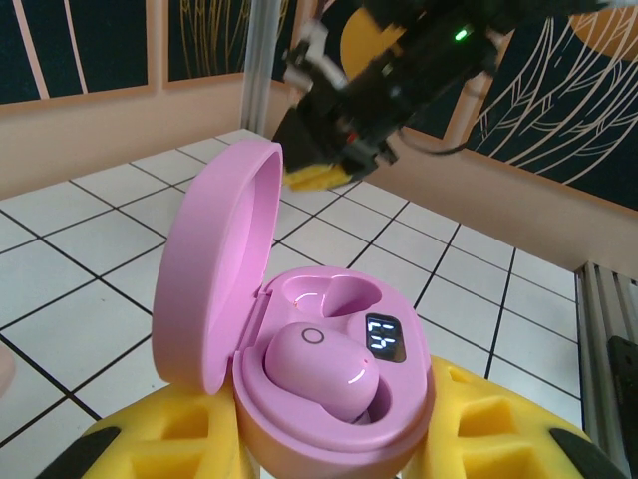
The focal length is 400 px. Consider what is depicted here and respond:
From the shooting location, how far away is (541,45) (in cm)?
60.3

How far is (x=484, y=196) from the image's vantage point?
735mm

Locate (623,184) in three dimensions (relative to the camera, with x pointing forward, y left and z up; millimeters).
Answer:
(625, -491, 92)

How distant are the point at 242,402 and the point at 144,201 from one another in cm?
54.9

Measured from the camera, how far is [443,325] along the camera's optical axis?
18.72 inches

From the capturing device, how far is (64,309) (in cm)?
37.8

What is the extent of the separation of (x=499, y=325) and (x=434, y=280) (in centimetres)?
10.0

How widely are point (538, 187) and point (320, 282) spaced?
705 millimetres

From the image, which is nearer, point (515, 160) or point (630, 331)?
point (630, 331)

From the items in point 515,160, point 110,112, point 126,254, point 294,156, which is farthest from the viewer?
point 515,160

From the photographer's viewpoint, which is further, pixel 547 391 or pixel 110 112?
pixel 110 112

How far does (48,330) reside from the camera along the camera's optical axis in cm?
35.6

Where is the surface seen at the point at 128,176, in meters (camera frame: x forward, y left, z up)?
(0.600, 0.289, 0.100)

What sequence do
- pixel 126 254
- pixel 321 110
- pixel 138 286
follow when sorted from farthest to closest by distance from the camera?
1. pixel 126 254
2. pixel 138 286
3. pixel 321 110

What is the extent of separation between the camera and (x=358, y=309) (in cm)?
10.6

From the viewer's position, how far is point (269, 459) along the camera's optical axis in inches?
2.56

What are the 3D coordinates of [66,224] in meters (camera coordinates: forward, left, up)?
(0.480, 0.308, 0.022)

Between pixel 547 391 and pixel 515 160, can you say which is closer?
pixel 547 391

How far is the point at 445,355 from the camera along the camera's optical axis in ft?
1.427

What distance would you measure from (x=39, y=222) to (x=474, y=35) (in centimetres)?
50.4

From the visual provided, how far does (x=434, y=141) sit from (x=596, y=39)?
0.899ft

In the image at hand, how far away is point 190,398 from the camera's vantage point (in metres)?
0.069

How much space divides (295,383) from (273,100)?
34.08 inches
